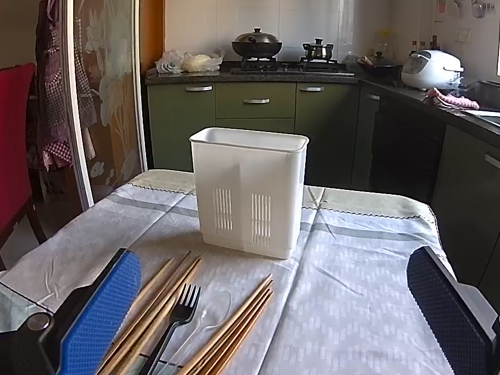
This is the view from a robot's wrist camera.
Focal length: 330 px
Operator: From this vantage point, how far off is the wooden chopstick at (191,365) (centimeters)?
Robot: 25.8 cm
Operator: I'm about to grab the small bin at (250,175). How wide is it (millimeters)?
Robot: 138 mm
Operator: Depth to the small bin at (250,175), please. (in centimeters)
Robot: 38.7 cm
